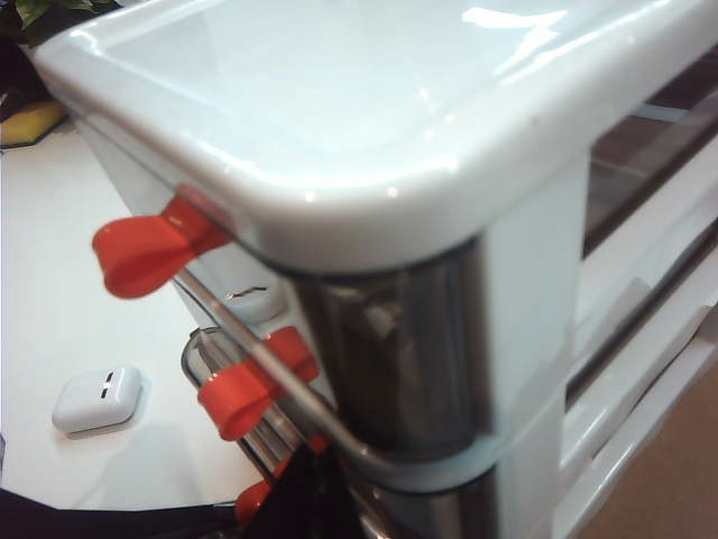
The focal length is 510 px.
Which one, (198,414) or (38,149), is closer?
(198,414)

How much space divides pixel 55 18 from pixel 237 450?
677 millimetres

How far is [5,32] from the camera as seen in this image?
72.4 centimetres

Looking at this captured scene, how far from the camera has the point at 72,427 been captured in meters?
0.346

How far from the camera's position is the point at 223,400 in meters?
0.110

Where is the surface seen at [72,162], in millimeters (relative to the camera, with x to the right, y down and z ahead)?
(-412, -148, 721)

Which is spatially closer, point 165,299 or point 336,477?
point 336,477

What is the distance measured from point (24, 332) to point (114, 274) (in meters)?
0.453

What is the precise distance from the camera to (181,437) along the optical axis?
1.092 feet

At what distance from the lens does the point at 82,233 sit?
562 millimetres

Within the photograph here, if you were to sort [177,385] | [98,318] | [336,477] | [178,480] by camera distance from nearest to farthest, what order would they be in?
[336,477] → [178,480] → [177,385] → [98,318]

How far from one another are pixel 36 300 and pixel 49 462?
20.2 cm

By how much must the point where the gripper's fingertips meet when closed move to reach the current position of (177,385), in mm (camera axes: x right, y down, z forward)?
(-125, 47, 271)

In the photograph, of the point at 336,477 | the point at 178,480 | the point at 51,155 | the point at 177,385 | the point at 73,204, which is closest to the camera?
the point at 336,477

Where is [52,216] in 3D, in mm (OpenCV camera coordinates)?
(-371, -61, 607)

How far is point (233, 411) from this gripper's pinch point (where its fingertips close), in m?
0.024

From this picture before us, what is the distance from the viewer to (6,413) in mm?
378

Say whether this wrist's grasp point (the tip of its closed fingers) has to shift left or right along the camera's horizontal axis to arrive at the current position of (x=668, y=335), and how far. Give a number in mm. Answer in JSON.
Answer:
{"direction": "right", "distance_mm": 94}

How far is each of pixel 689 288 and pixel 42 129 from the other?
95.4 cm

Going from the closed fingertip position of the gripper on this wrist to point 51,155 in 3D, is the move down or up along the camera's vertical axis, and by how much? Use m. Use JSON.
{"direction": "up", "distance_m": 0.204}

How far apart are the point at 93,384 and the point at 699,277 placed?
358 mm

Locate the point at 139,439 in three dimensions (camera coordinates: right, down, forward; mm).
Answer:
(-149, 113, 338)

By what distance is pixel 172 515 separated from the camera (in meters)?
0.155

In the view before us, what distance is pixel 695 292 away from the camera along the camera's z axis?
0.149 metres

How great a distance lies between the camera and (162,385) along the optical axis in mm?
370

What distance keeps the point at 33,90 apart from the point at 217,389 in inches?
39.58
